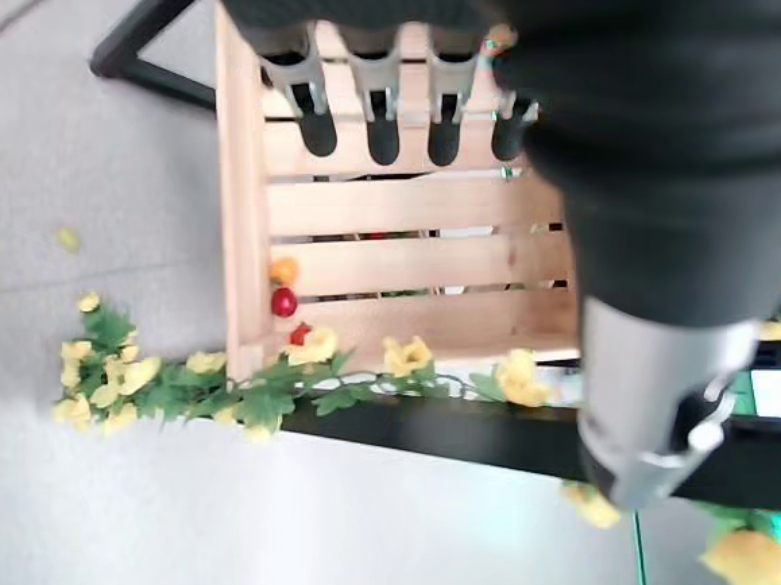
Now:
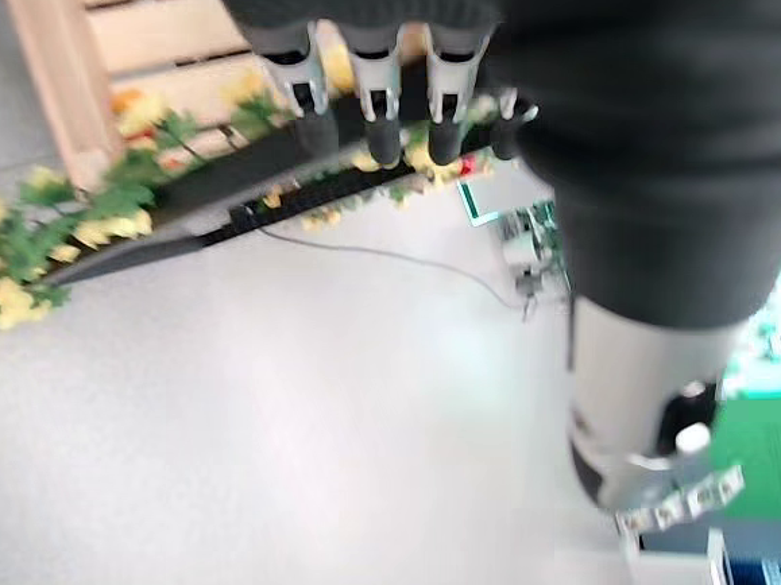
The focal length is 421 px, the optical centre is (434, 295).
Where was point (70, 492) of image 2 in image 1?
[113, 557]
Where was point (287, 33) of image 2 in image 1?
on the gripper
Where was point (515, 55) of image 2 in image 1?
on the gripper
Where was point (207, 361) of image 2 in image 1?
[272, 444]
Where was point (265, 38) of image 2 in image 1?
on the gripper
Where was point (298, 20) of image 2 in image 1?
on the gripper
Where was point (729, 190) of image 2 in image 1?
on the gripper
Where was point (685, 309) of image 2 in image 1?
on the gripper
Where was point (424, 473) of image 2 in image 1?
out of view
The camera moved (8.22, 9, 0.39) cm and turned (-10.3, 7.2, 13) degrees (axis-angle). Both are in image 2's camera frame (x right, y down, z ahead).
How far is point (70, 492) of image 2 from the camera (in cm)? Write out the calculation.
Same point in image 1: (113, 557)
Lens distortion: small
Without the rotation = (113, 557) rotated by (10.3, -7.2, -13) degrees = (124, 549)
Disparity in y = 549 - 492 = 57 px
Pixels from centre = 549 - 295 = 254 px
Depth = (focal length * move down - pixels from centre * move ahead) / disparity = (421 * 9 - 254 * 0.39) / 57 = (3789 - 99.06) / 57 = 3689.94 / 57 = 64.7 cm
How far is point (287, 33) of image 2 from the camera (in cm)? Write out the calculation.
Same point in image 1: it moves with the camera, so can't triangulate
Estimated depth ~ 8.6 cm
